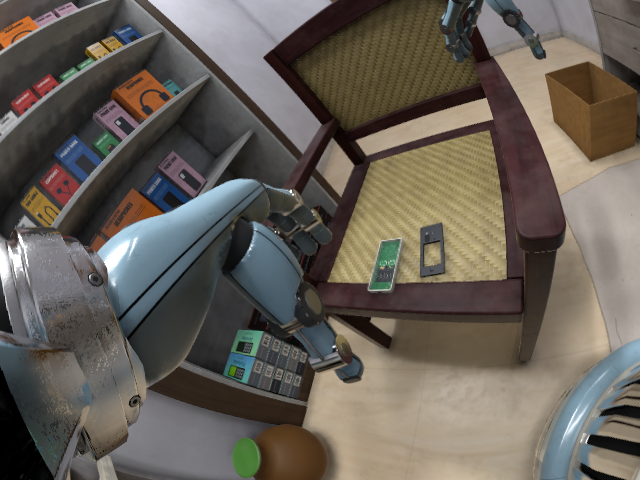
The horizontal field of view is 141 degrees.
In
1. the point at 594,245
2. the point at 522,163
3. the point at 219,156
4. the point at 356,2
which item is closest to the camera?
the point at 522,163

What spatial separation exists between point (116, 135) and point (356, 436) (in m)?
1.294

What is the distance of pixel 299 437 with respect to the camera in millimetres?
648

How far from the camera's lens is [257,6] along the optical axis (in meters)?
1.637

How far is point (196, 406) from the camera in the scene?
25.00 inches

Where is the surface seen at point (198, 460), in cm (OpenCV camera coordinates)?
(-39.3, 71.4, 56.0)

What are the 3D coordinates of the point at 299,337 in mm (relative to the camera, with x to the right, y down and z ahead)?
(-10, 50, 127)

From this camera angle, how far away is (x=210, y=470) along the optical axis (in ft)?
1.877

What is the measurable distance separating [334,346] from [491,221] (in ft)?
1.404

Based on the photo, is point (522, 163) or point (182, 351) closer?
point (182, 351)

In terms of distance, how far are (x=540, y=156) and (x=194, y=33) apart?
201.1 centimetres

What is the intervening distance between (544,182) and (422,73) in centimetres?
47.7

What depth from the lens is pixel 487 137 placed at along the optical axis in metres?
0.525

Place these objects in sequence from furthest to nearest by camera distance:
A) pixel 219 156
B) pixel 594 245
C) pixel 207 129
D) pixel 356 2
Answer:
pixel 219 156 → pixel 207 129 → pixel 594 245 → pixel 356 2

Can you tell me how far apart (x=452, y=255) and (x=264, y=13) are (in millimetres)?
2552

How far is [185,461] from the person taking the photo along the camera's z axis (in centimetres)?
52.8

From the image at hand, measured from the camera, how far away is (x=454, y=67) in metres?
0.468

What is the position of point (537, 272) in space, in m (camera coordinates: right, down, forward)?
(0.253, 0.038, 0.227)

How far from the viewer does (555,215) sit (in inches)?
6.84

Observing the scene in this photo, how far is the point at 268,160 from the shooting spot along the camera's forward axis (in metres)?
1.197

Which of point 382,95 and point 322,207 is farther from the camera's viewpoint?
point 322,207

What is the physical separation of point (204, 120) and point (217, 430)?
1284mm

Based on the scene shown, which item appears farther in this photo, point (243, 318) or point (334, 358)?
point (243, 318)
